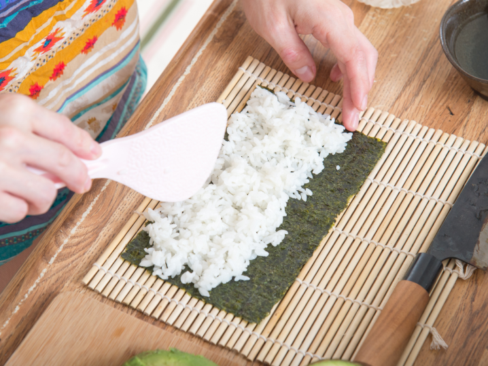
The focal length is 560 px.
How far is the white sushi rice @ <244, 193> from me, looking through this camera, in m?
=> In this image, the depth of the white sushi rice @ <244, 193> is roughly 0.474 metres.
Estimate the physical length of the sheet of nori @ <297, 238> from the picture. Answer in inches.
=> The longest side of the sheet of nori @ <297, 238> is approximately 7.9 inches.
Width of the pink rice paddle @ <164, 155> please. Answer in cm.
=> The width across the pink rice paddle @ <164, 155> works out to 6.0 centimetres.
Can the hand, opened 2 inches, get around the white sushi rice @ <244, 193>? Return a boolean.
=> False
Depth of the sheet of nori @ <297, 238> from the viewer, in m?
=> The sheet of nori @ <297, 238> appears at a camera distance of 0.477 metres.
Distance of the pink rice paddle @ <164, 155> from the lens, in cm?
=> The pink rice paddle @ <164, 155> is at a depth of 42.7 centimetres.
